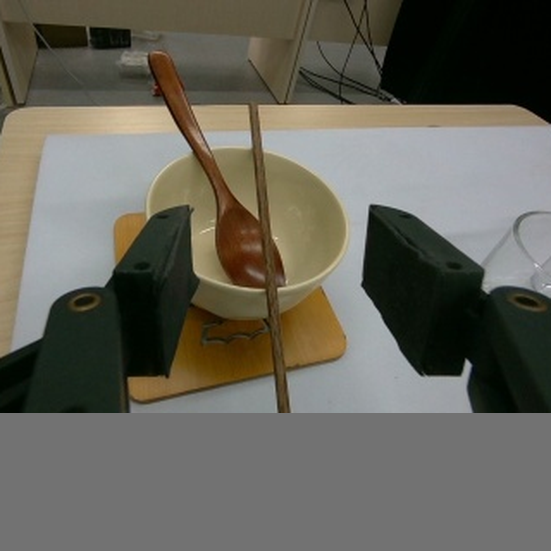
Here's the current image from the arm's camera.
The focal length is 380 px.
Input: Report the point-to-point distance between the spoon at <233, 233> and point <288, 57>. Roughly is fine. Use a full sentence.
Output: The 3D distance between the spoon at <233, 233> and point <288, 57> comes to 1.7m.
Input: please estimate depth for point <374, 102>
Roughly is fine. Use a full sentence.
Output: The estimated depth of point <374, 102> from the camera is 2.1m.
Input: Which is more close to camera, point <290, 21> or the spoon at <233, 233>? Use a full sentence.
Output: Of point <290, 21> and the spoon at <233, 233>, the lower depth value goes to the spoon at <233, 233>.
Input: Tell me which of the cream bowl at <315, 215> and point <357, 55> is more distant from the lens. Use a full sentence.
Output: Of the cream bowl at <315, 215> and point <357, 55>, the more distant from the viewpoint is point <357, 55>.
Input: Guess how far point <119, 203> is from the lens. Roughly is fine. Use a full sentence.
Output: Seen from the camera, point <119, 203> lies at a depth of 0.3m.
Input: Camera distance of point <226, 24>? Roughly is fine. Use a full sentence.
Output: The camera depth at point <226, 24> is 1.6m.
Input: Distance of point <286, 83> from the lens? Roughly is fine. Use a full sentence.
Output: The image puts point <286, 83> at a depth of 1.8m.
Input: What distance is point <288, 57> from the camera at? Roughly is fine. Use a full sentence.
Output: The estimated depth of point <288, 57> from the camera is 1.8m.
